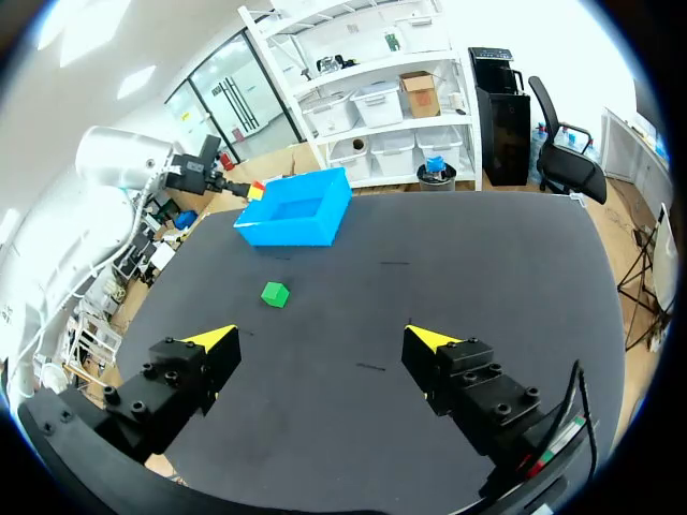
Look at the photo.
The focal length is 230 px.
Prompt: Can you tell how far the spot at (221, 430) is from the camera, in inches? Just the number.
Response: 9

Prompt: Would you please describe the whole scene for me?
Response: A gripper with yellow-tipped fingers is above a dark grey table that holds a blue open-topped box and a small green cube. A white robot arm reaches in from the left. Behind the table are white shelves with storage bins, a black chair and a glass door.

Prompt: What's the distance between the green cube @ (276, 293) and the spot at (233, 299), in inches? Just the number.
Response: 5

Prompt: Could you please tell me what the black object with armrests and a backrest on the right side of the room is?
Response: An office chair.

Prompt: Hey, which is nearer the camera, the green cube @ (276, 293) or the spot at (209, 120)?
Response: green cube @ (276, 293)

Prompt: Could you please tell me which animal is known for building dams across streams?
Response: Beavers are known for building dams across streams.

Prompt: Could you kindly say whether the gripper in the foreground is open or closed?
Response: The gripper is open, with its two fingers spread well apart.

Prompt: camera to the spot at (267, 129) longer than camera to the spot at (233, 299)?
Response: Yes.

